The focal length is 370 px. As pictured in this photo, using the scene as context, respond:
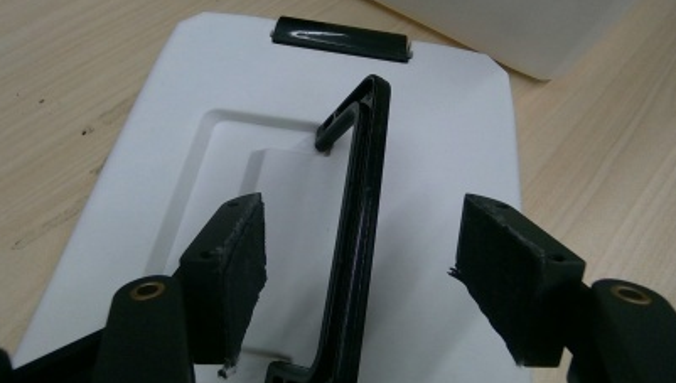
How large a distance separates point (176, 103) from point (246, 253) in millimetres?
116

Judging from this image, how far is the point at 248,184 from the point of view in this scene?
0.512 ft

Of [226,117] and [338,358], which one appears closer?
[338,358]

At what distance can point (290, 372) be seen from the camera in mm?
109

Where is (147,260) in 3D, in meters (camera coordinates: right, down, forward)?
(-0.074, 0.027, 0.139)

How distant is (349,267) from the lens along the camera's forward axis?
0.096m

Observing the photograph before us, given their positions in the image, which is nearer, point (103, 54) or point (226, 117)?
point (226, 117)

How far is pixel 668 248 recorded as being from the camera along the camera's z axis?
0.179 metres

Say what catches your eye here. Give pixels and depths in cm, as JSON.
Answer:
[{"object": "raised black handle", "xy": [361, 203], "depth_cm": 10.3}, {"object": "lid", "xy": [454, 145], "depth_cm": 16.7}, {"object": "black clip", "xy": [341, 37], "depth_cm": 18.3}]

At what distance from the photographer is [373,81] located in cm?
10.5

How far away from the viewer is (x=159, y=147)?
0.518 feet

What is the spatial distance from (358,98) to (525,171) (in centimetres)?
11.6

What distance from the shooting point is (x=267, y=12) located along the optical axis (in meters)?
0.230

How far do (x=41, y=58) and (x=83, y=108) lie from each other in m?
0.049

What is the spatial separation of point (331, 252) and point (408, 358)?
0.159 ft

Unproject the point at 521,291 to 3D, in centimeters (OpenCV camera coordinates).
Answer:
(3.8, 2.1, 7.7)

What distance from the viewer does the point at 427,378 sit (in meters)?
0.132

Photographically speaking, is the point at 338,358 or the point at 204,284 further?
the point at 338,358
